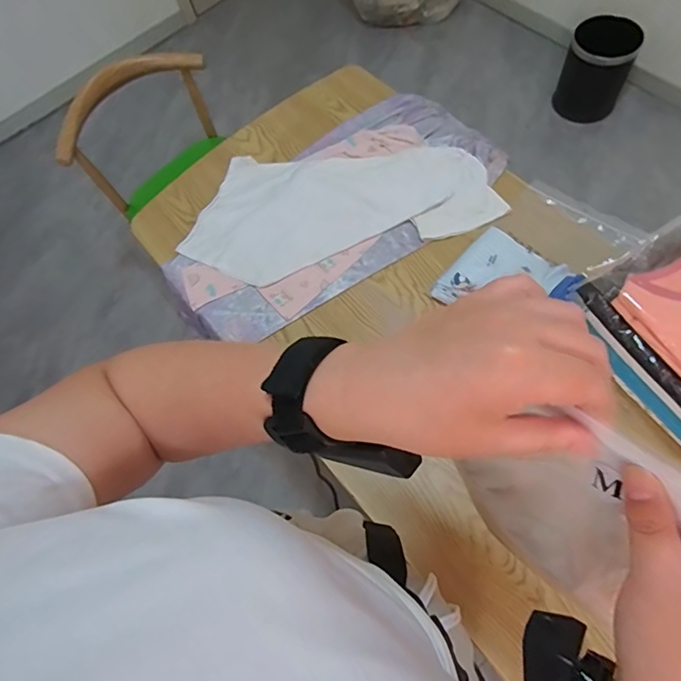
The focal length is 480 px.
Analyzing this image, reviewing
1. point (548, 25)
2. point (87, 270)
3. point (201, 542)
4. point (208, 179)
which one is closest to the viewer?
point (201, 542)

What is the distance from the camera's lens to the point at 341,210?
875 millimetres

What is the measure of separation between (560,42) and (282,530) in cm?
268.8

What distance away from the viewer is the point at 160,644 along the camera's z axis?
0.188m

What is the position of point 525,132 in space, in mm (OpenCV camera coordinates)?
(731, -823, 1912)

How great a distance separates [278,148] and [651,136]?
5.283 ft

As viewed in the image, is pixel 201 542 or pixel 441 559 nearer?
pixel 201 542

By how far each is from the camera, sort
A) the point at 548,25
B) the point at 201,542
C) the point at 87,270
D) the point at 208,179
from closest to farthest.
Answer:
the point at 201,542
the point at 208,179
the point at 87,270
the point at 548,25

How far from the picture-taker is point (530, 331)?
0.211 m

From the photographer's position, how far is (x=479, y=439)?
221 millimetres

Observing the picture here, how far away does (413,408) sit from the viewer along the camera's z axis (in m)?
0.220

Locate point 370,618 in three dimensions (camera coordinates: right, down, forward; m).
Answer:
(0.016, 0.151, 0.262)

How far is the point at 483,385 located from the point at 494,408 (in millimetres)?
13

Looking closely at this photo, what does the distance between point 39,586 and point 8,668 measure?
1.21 inches

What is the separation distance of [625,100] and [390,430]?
231.9 cm

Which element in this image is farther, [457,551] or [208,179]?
[208,179]

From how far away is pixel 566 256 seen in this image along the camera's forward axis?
2.693 feet

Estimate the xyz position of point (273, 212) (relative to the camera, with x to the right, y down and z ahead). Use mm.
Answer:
(-123, -234, 887)

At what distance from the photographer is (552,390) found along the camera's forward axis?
20.0 centimetres

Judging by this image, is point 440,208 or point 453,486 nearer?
point 453,486

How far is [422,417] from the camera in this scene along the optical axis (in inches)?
8.73

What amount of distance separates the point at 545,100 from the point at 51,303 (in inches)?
87.62

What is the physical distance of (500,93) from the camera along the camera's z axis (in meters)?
2.030
